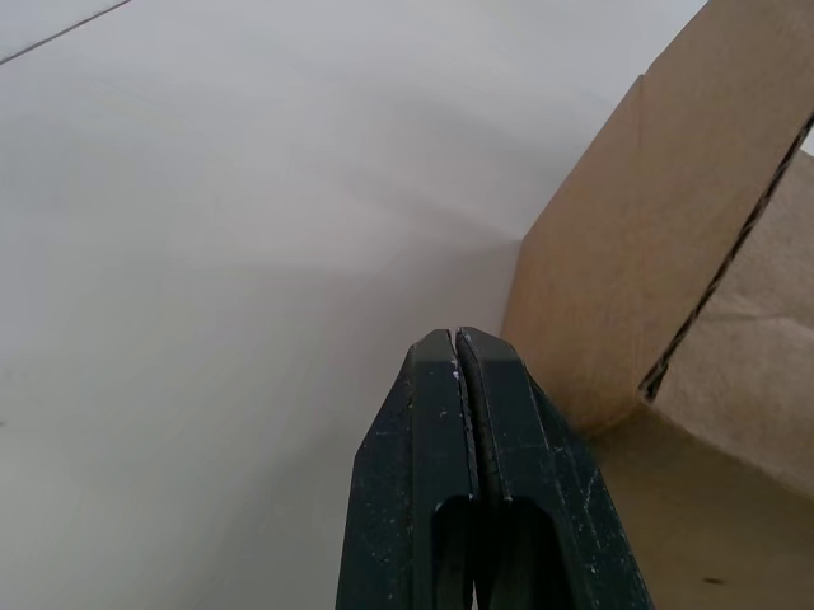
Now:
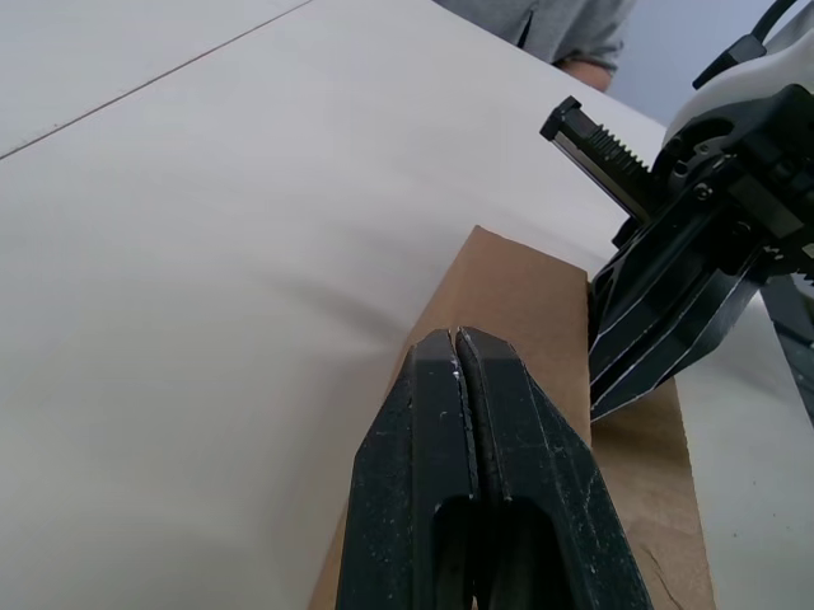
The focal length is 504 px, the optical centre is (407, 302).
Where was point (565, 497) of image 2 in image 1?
on the gripper
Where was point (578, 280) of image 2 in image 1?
moved
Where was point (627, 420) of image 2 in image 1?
moved
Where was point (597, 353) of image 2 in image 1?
moved
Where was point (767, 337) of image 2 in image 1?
out of view
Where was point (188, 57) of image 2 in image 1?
out of view
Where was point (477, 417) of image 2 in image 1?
on the gripper
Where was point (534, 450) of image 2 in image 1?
on the gripper
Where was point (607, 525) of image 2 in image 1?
on the gripper
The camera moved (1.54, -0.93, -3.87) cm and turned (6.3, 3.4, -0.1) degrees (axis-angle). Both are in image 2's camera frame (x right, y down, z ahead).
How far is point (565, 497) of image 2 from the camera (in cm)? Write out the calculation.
Match in image 1: it moves with the camera, so can't triangulate
Depth by eye ~ 5.7 cm
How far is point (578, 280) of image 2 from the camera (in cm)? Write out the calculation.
Match in image 1: it moved, so can't triangulate
Depth by eye ~ 12.9 cm
